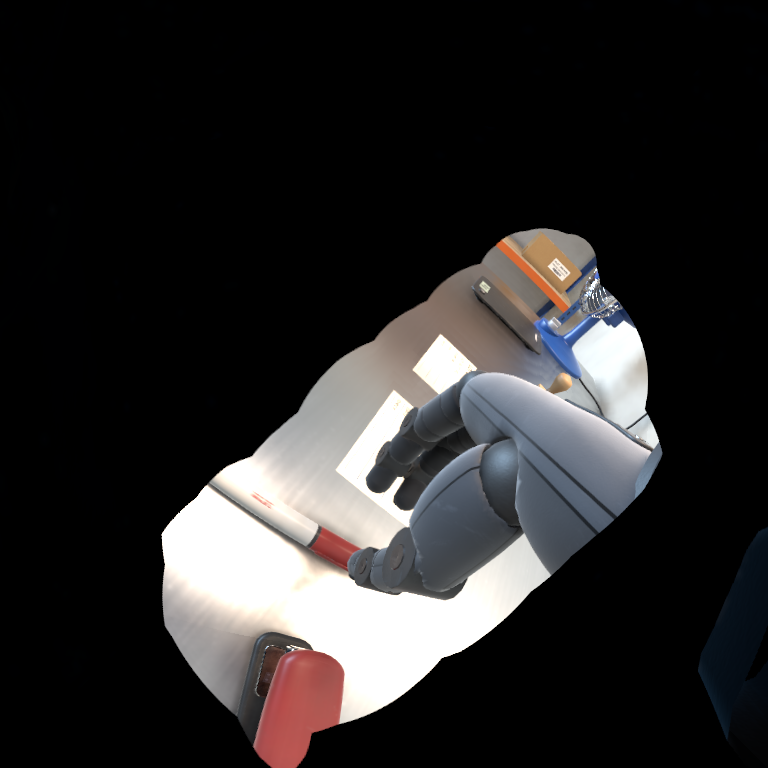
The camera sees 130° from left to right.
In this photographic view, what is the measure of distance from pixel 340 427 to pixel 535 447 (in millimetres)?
227

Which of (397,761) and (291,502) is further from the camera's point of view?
(291,502)

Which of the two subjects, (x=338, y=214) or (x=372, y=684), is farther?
(x=372, y=684)

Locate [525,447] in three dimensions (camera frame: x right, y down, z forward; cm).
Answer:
(3.4, 1.5, 7.6)

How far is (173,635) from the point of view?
0.401ft

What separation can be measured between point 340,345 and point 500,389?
94mm

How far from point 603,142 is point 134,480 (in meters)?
0.032

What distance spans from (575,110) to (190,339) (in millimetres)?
27

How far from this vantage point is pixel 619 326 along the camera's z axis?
1.099 meters

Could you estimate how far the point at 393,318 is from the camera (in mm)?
20

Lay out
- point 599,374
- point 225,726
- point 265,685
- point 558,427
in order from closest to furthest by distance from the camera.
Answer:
point 225,726 → point 558,427 → point 265,685 → point 599,374

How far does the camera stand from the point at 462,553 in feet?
0.273

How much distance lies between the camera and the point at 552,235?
161.9cm

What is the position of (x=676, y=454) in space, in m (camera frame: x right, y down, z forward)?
(0.016, 0.004, 0.013)

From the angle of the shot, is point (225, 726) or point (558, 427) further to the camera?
point (558, 427)

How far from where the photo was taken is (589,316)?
0.798 m

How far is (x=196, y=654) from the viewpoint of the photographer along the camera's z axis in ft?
0.402

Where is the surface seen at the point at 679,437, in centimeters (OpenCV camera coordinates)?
(1.6, 0.3, 1.3)

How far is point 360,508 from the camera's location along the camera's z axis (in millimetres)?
248

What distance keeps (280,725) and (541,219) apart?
0.176 meters

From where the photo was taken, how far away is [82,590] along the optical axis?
0.038 feet

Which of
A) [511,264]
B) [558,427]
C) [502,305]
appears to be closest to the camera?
[558,427]

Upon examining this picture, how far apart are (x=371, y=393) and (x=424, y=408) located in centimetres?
17.8
